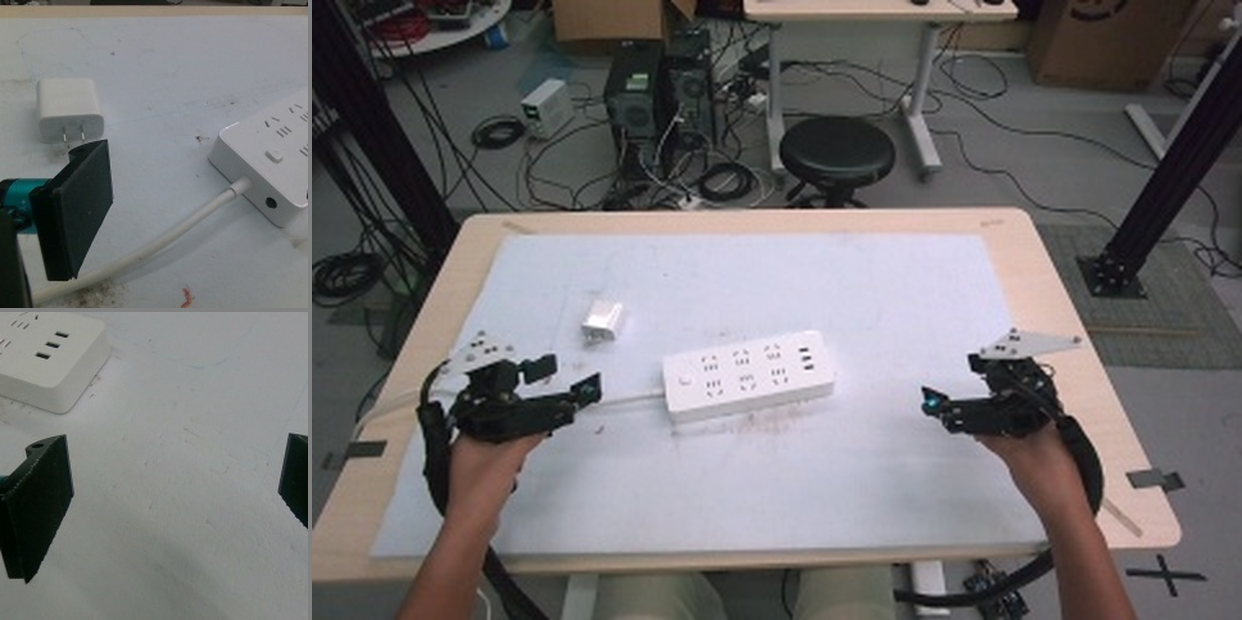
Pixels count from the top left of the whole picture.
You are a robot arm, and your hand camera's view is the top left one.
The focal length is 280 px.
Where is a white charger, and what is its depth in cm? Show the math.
Position in the image: (69, 111)
Edges: (37, 111), (100, 111)
Span in the image = 100 − 37 = 63 px
Real span ≈ 4.4 cm
Distance = focal length × real span ÷ span in the image = 280 × 4.4 ÷ 63 = 19.6 cm
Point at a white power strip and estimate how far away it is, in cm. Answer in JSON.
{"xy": [299, 137], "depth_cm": 24.4}
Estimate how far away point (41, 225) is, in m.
0.069
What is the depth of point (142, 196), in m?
0.204
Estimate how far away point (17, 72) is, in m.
0.265
